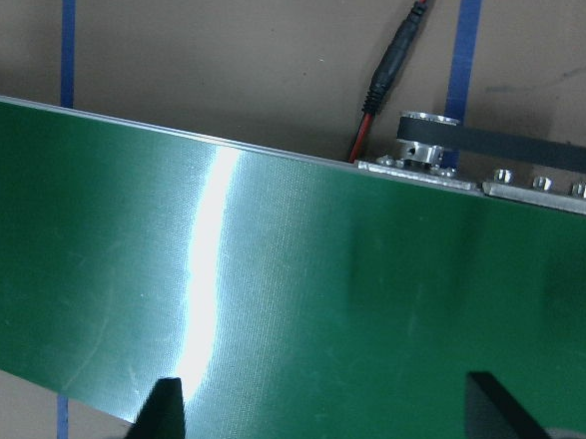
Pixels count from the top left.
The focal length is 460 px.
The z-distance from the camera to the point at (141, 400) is 0.235 meters.
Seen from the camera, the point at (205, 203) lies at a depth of 0.211 meters.
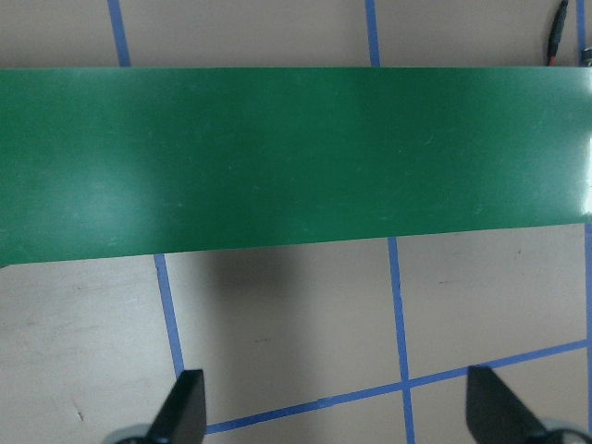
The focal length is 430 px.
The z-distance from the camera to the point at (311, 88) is 0.360 meters.
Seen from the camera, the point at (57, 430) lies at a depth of 0.427 meters.
